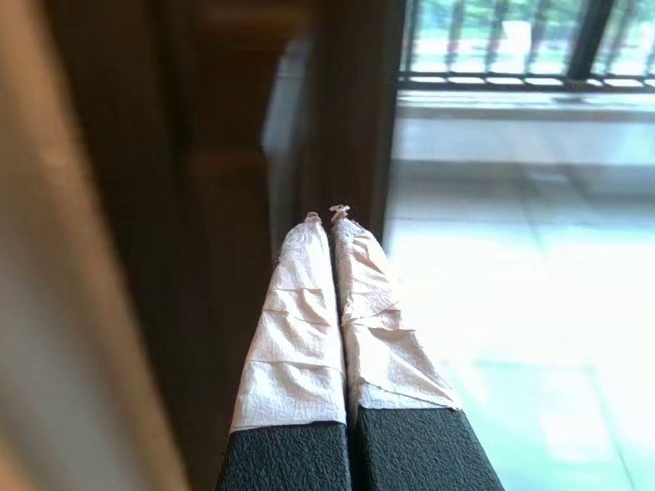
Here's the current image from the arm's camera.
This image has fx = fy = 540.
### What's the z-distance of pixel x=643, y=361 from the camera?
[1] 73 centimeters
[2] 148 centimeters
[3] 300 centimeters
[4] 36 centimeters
2

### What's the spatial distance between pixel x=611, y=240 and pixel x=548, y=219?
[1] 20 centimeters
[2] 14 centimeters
1

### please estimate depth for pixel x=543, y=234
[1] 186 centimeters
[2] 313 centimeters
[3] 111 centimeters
1

